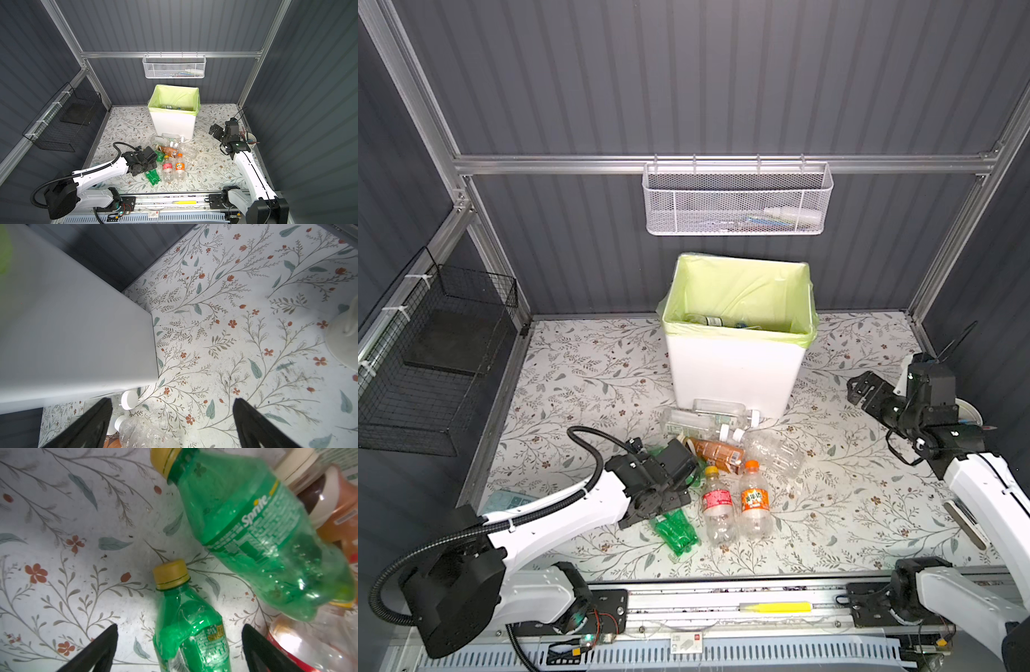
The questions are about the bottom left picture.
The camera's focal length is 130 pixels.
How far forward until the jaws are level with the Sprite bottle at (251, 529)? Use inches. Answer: 0.2 inches
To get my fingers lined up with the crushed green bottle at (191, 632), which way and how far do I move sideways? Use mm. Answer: right: 11 millimetres
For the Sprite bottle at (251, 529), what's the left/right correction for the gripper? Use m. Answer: right: 0.040 metres
